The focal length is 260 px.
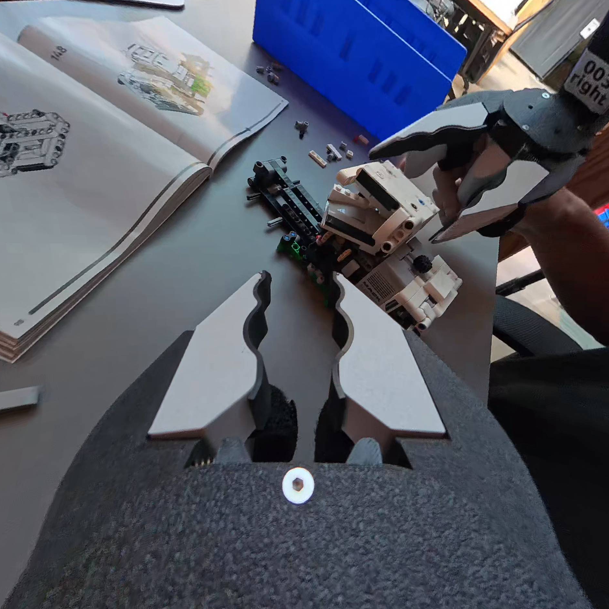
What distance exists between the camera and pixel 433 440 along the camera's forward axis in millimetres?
62

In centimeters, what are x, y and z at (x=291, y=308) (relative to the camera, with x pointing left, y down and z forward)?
(1.1, 0.3, 21.6)

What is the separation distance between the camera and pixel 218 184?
240 mm

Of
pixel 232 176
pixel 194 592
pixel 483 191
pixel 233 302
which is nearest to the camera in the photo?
pixel 194 592

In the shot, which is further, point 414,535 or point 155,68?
point 155,68

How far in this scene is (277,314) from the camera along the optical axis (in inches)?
8.20

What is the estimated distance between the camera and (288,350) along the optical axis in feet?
0.654

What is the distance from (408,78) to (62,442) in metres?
0.474

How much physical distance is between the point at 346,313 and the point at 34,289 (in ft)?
0.577

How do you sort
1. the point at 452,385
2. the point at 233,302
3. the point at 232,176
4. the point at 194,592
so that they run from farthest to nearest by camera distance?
the point at 232,176, the point at 233,302, the point at 452,385, the point at 194,592

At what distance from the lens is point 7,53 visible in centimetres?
18.5

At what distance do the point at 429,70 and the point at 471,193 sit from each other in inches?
7.37

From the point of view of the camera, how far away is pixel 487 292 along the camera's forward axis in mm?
339

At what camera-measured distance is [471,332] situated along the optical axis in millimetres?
293

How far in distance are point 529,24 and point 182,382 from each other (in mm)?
7925

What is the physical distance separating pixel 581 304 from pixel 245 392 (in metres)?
0.457

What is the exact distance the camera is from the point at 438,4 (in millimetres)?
2466

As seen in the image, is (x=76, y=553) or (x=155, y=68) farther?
(x=155, y=68)

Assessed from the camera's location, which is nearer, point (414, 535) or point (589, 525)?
point (414, 535)

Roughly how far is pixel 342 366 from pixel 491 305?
0.336m

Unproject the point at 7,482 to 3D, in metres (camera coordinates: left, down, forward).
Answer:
(0.136, 0.082, 0.118)

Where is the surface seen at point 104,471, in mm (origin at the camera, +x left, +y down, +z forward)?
(42, 35, 55)

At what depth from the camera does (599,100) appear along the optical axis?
19.5cm
